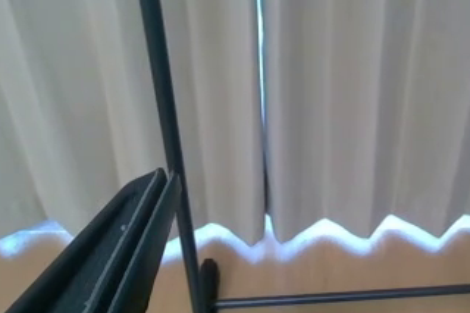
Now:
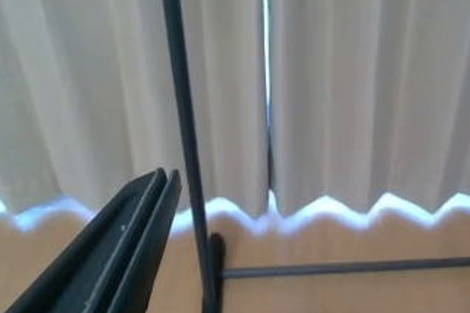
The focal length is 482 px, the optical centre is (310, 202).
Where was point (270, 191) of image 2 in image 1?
[267, 214]
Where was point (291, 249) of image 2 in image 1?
[289, 277]
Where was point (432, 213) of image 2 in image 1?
[438, 237]
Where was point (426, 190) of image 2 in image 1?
[432, 211]
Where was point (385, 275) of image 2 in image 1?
[389, 304]
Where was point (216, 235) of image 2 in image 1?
[209, 261]
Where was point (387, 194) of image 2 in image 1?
[390, 217]
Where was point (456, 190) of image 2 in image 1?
[463, 211]
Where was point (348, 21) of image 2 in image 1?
[349, 36]
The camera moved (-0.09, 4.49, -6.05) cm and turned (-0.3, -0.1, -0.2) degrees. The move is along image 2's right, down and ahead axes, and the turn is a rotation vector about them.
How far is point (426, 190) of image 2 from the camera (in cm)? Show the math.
Same point in image 1: (432, 211)
Lens distortion: small
With the camera's turn undone = (432, 211) rotated by (0.3, 0.1, 0.2) degrees = (433, 209)
Parallax in y = 209 − 190 = 19 px
Pixels from centre = 209 − 202 = 7 px
Depth = (focal length × move down − pixels from centre × move ahead) / parallax = (482 × 4.49 − 7 × (-6.05)) / 19 = (2164.18 − (-42.35)) / 19 = 2206.53 / 19 = 116.1 cm
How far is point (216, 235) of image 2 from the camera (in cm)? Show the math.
Same point in image 1: (209, 261)
Lens distortion: small
With the camera's turn undone = (209, 261) rotated by (0.3, 0.1, 0.2) degrees = (210, 258)
Parallax in y = 258 − 235 = 23 px
Pixels from centre = 258 − 202 = 56 px
Depth = (focal length × move down − pixels from centre × move ahead) / parallax = (482 × 4.49 − 56 × (-6.05)) / 23 = (2164.18 − (-338.8)) / 23 = 2502.98 / 23 = 108.8 cm
